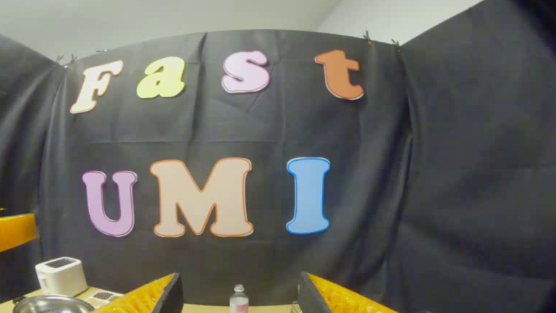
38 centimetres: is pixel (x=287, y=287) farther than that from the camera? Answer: yes
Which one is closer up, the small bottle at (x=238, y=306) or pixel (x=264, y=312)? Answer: the small bottle at (x=238, y=306)
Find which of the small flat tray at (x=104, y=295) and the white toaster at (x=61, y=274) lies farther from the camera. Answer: the small flat tray
